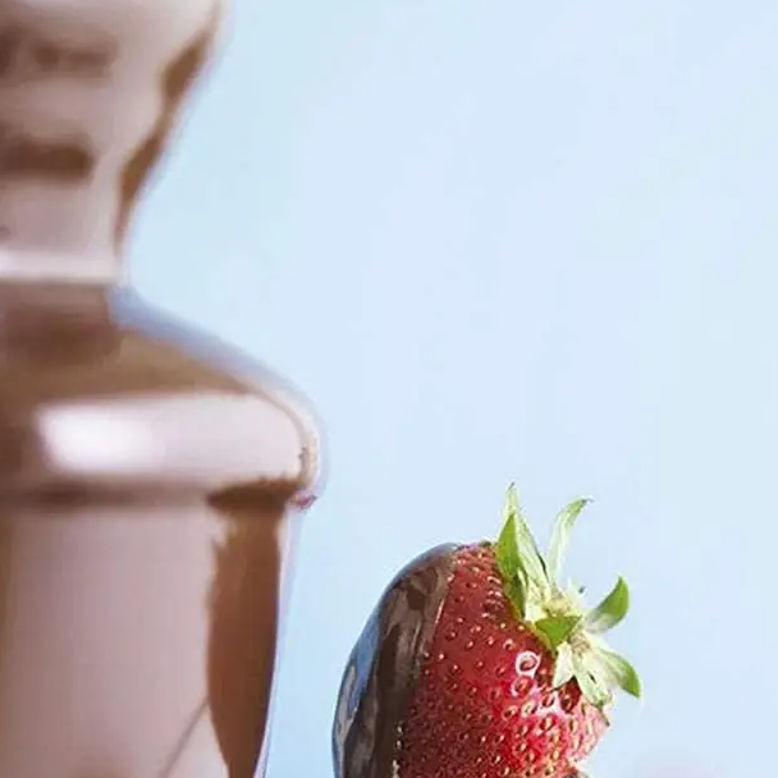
What is the distance between the chocolate-coated strawberry at (475, 680) and the strawberry stem at (563, 605), measured point to point (millimeters)? A rough figure will do.
16 millimetres

the depth at the strawberry stem (millimeters)? A rough figure will do.
511 millimetres

